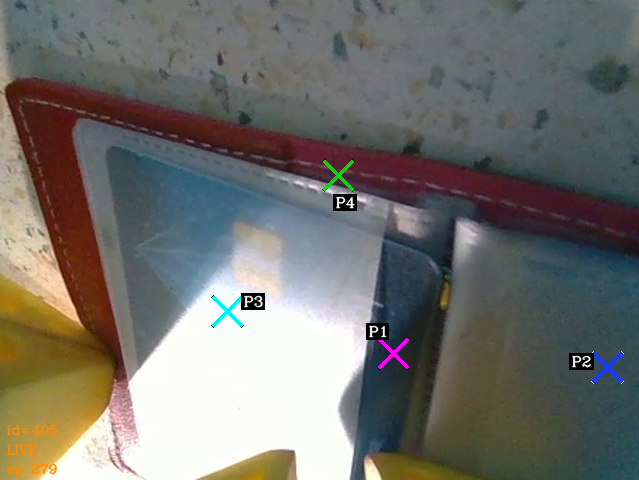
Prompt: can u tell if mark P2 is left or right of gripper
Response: My answer: right.

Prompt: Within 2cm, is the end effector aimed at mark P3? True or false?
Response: False.

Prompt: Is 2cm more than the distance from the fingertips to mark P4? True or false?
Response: False.

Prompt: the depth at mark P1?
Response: Close to 7.9cm.

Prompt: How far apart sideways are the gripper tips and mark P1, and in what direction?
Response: Just about 0.8cm to the right.

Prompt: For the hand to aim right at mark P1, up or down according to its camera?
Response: It has to go up to point at mark P1.

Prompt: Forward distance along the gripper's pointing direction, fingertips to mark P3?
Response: 1.2cm along the approach axis.

